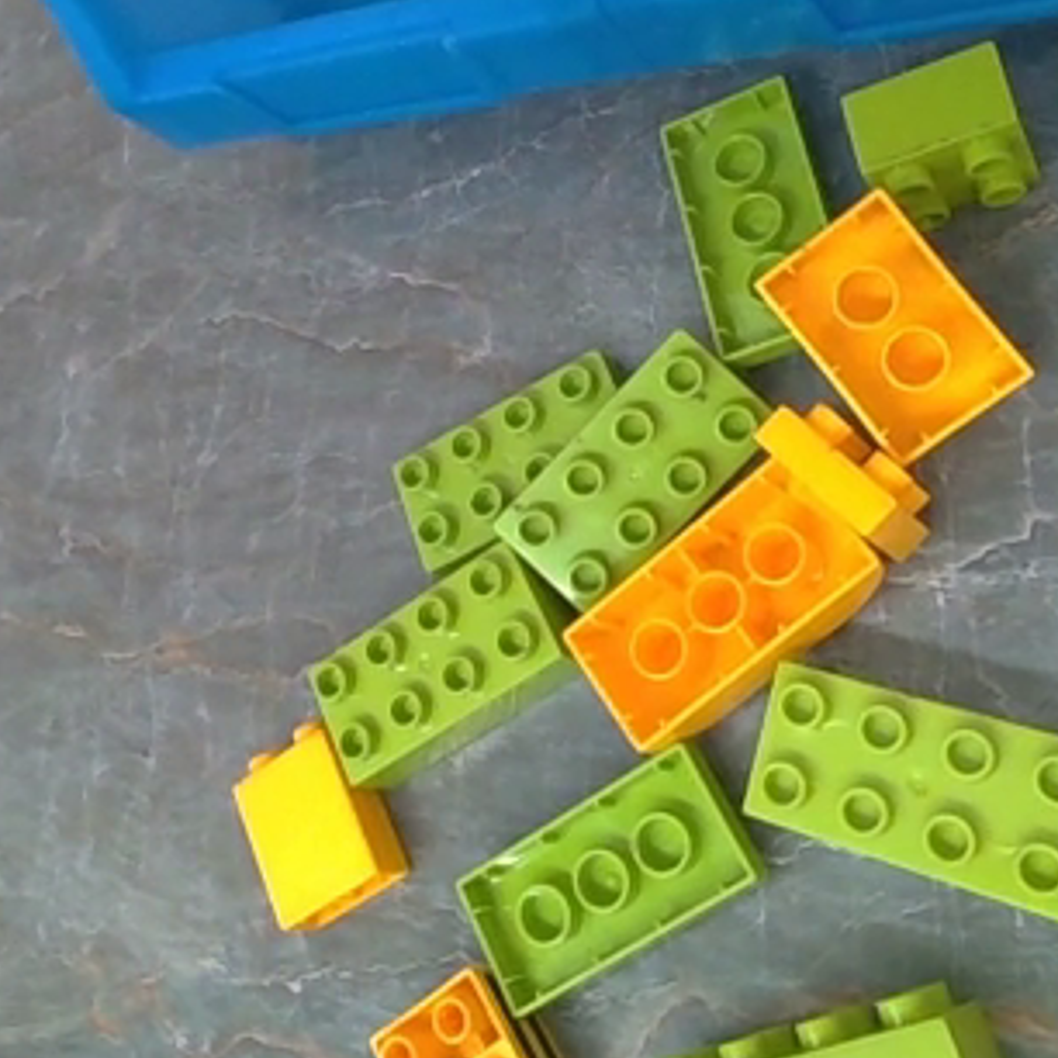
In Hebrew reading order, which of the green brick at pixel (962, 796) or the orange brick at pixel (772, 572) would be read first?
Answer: The green brick
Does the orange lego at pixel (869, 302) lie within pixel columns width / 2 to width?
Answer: Yes
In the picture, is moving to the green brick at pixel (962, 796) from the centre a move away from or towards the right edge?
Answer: Towards
